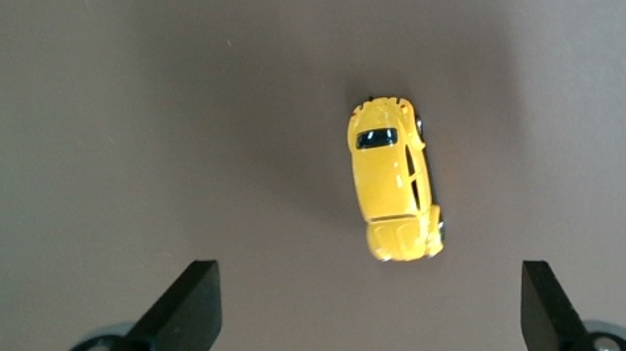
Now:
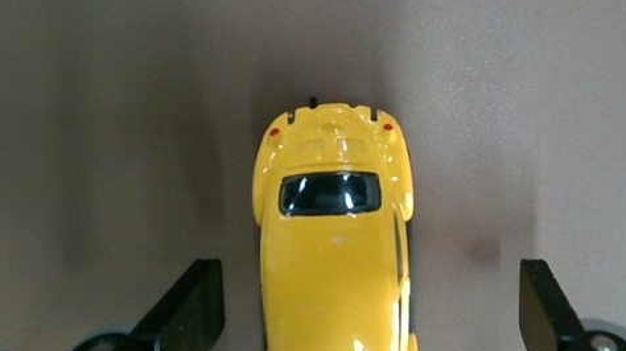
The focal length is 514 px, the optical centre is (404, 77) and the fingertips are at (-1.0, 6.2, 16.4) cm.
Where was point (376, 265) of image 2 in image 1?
[398, 167]
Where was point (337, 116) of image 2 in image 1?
[381, 104]
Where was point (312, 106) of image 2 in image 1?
[370, 100]
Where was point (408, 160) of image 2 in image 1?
[414, 121]
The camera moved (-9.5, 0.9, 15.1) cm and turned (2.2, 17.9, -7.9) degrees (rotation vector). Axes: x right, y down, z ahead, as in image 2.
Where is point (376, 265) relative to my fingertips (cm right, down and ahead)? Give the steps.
In image 1: (398, 167)
Lens distortion: small
Without the rotation = (398, 167) rotated by (-2.2, -17.9, 7.9) degrees = (216, 180)
Parallax in x = 216 − 376 = -160 px
Pixels from centre = 216 − 404 = -188 px
Depth = (focal length × move right − pixels from centre × move ahead) ÷ parallax = (514 × (-9.5) − (-188) × 15.1) ÷ (-160) = (-4883 − (-2838.8)) ÷ (-160) = -2044.2 ÷ (-160) = 12.8 cm
Right of the camera = (x − centre x) × depth ÷ focal length = (376 − 404) × 12.8 ÷ 514 = -0.7 cm
Down from the camera = (y − centre y) × depth ÷ focal length = (265 − 77) × 12.8 ÷ 514 = 4.7 cm
Offset = (right, down, depth) − fingertips = (-0.7, 4.7, 12.8) − (-1.0, 6.2, 16.4) = (0.3, -1.5, -3.6) cm
Is that point where the fingertips would close? no
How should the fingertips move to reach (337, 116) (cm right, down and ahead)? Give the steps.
In image 1: (381, 104)
Lens distortion: small
Without the rotation = (381, 104) rotated by (-2.2, -17.9, 7.9) degrees = (207, 111)
Parallax in x = 207 − 337 = -130 px
Pixels from centre = 207 − 404 = -197 px
Depth = (focal length × move right − pixels from centre × move ahead) ÷ parallax = (514 × (-9.5) − (-197) × 15.1) ÷ (-130) = (-4883 − (-2974.7)) ÷ (-130) = -1908.3 ÷ (-130) = 14.7 cm
Right of the camera = (x − centre x) × depth ÷ focal length = (337 − 404) × 14.7 ÷ 514 = -1.9 cm
Down from the camera = (y − centre y) × depth ÷ focal length = (116 − 77) × 14.7 ÷ 514 = 1.1 cm
Offset = (right, down, depth) − fingertips = (-1.9, 1.1, 14.7) − (-1.0, 6.2, 16.4) = (-0.9, -5.1, -1.7) cm
Is that point where the fingertips would close? no
